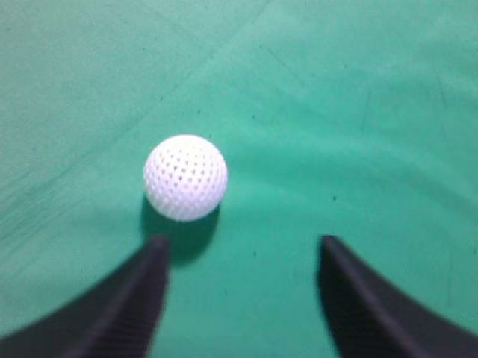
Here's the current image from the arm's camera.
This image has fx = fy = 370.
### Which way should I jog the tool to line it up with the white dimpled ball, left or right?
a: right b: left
b

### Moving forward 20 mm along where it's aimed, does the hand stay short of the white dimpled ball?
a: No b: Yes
b

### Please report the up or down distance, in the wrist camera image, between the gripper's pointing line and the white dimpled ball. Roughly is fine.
Up 16 mm

